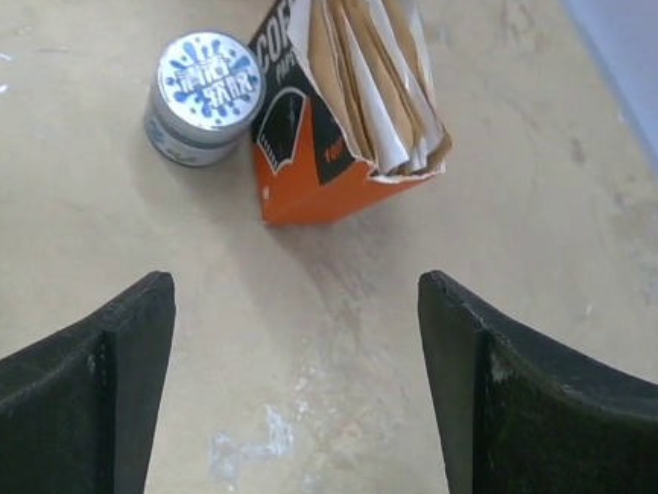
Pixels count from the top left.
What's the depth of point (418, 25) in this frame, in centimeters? 32.5 centimeters.
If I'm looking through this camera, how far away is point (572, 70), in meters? 0.545 meters.
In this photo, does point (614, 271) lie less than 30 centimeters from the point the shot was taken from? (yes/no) No.
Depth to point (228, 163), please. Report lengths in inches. 16.1 inches.
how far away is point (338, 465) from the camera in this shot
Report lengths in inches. 15.8 inches.
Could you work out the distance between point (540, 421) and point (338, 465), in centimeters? 34.8 centimeters.
